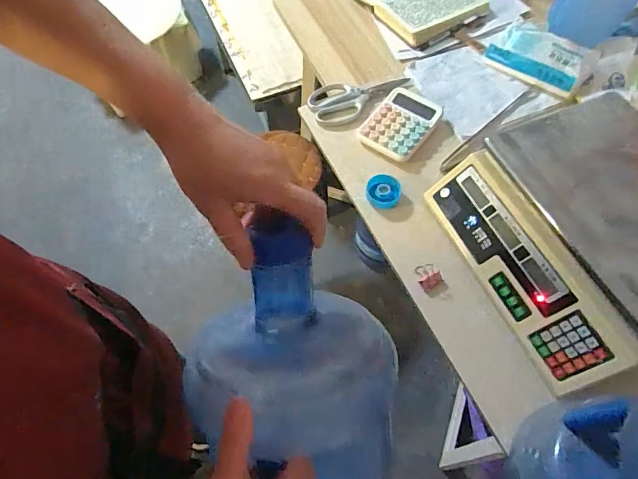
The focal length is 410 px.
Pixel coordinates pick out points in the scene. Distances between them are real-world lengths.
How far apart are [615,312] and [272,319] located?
0.421 metres

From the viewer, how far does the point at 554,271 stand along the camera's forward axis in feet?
1.794

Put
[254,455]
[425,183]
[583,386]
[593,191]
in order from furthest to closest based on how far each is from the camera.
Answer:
[425,183], [593,191], [583,386], [254,455]

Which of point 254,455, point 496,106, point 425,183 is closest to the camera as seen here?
point 254,455

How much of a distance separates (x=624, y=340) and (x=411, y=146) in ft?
1.371

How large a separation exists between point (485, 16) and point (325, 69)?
378 mm

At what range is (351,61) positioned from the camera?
36.64 inches

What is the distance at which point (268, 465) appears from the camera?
1.021 feet

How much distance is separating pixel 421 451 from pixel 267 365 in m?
1.057

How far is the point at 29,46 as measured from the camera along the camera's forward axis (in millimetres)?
287

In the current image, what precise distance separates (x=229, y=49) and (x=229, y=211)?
4.273ft

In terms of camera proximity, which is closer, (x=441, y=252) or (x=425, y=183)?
(x=441, y=252)

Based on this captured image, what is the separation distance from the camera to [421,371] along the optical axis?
132.7cm

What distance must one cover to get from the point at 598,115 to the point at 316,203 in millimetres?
529

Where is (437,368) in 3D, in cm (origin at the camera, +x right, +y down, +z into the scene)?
(37.3, 40.6, 130.9)

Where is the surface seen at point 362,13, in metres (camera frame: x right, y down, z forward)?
(0.100, -0.523, 0.974)

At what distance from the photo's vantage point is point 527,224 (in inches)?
22.80

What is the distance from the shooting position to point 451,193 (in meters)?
0.648

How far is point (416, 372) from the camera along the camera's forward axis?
1334 millimetres

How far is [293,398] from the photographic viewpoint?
12.39 inches

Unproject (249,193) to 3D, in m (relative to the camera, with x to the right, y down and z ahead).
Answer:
(-0.052, -0.034, 0.307)

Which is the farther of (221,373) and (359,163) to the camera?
(359,163)

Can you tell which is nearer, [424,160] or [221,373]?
[221,373]
